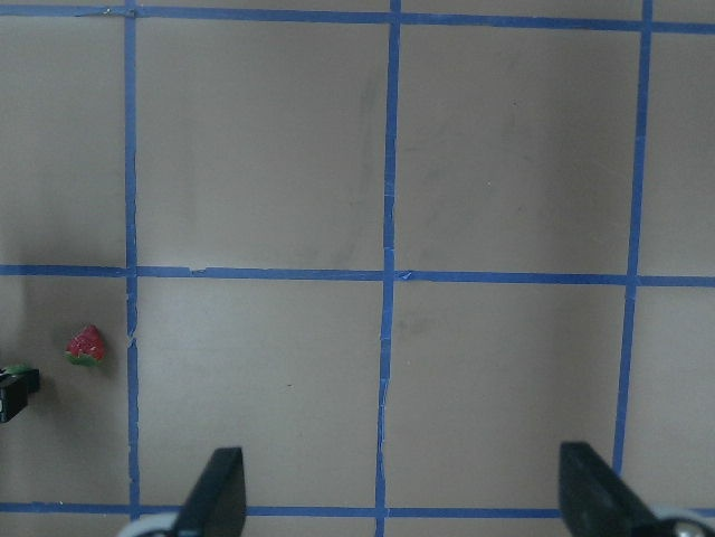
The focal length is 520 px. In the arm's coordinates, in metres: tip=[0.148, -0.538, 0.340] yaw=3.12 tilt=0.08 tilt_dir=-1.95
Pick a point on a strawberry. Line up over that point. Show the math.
Strawberry: at (85, 349)
Where the gripper would land: (365, 320)
Offset right in the picture ≈ -0.256 m
Offset up in the picture ≈ -0.017 m
Picture right, in the arm's axes = (cos(yaw), sin(yaw)) = (cos(3.12), sin(3.12)) = (-1.000, 0.022)
Picture up, in the arm's axes = (-sin(yaw), cos(yaw)) = (-0.022, -1.000)
Move = offset right · picture right + offset up · picture up = -0.256 · (-1.000, 0.022) + (-0.017) · (-0.022, -1.000) = (0.256, 0.011) m
Goal = tip + move = (0.148, -0.538) + (0.256, 0.011) = (0.404, -0.527) m
Distance to move = √(0.256² + 0.011²) = 0.256 m
Lined up before moving (within 0.02 m)? 0.256 ≥ 0.02, so no
